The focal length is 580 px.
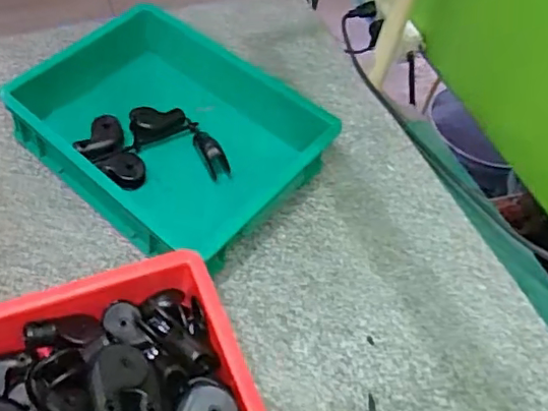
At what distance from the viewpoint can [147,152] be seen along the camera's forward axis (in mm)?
716

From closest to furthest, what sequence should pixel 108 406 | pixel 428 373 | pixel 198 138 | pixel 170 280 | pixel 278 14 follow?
1. pixel 108 406
2. pixel 170 280
3. pixel 428 373
4. pixel 198 138
5. pixel 278 14

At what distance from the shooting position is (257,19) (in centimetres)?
88.3

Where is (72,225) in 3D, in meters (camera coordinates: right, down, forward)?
(-0.234, 0.024, 0.654)

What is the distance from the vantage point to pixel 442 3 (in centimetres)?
80.6

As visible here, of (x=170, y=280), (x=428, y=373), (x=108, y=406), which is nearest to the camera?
(x=108, y=406)

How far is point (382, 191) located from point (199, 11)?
39.3 cm

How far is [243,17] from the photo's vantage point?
2.906ft

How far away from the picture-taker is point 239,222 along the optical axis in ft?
2.00

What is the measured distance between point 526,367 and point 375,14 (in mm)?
523

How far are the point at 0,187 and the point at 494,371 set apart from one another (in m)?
0.56

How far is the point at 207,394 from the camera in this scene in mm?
483

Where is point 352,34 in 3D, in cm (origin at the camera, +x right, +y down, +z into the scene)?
(12.0, -26.9, 91.9)

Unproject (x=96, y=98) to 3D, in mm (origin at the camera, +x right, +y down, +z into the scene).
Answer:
(-252, -152, 785)

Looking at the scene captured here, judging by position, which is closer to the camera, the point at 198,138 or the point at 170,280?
the point at 170,280

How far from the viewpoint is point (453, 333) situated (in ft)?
2.15

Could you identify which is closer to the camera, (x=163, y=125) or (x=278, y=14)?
(x=163, y=125)

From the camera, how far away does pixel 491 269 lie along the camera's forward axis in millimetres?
711

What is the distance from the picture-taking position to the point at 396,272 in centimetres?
68.4

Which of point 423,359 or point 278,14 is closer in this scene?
point 423,359

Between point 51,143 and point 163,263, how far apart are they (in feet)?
0.66

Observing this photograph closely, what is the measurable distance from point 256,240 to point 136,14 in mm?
349

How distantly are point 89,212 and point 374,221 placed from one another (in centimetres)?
33.2
